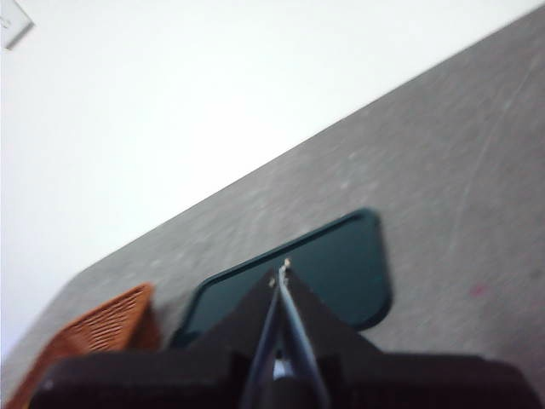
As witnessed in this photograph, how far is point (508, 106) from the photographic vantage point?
1.440 feet

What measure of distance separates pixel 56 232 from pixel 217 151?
504 mm

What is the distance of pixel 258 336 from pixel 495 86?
0.526 m

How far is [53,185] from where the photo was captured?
36.44 inches

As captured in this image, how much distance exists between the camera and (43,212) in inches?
38.14

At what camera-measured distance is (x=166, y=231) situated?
2.816ft

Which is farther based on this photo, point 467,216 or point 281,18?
point 281,18

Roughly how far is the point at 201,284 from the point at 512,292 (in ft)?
1.225

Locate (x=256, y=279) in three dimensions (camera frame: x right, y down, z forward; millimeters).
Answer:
(-26, 90, 449)

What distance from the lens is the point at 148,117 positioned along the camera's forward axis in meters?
0.813

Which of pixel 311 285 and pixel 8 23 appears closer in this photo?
pixel 311 285

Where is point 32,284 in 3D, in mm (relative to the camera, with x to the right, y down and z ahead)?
(-698, 229, 1092)

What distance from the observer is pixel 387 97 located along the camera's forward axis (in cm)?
70.2

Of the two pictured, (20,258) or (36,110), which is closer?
(36,110)

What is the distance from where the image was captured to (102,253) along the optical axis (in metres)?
1.013

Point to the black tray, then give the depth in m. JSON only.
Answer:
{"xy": [341, 264], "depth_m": 0.381}

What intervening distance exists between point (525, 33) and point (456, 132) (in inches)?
9.78

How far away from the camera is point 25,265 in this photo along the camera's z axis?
1061 millimetres
